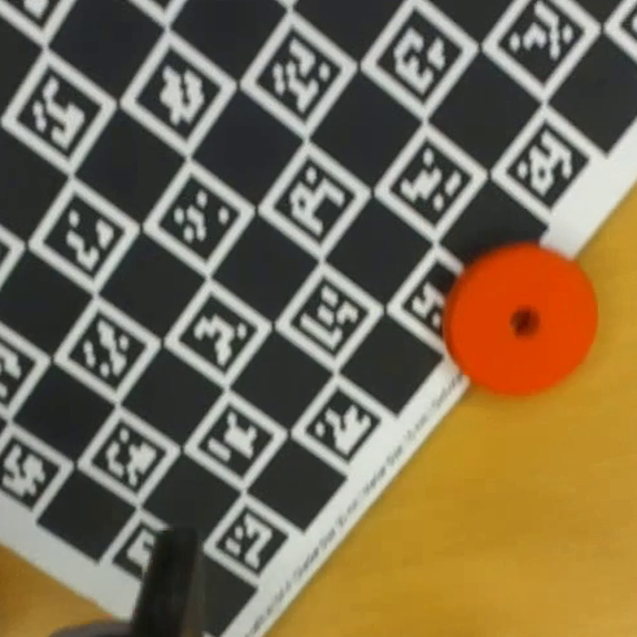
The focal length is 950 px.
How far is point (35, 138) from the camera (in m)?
0.224
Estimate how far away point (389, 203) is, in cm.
23.0
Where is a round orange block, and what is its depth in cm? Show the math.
Pixel: (522, 314)
Edges: (445, 319), (597, 319)
Span in pixels = 597 − 445 = 152 px
Actual span ≈ 3.7 cm
Distance = focal length × actual span ÷ span in pixels = 950 × 3.7 ÷ 152 = 23.1 cm
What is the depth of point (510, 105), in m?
0.224
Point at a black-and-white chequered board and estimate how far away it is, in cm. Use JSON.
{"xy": [61, 208], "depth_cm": 22.9}
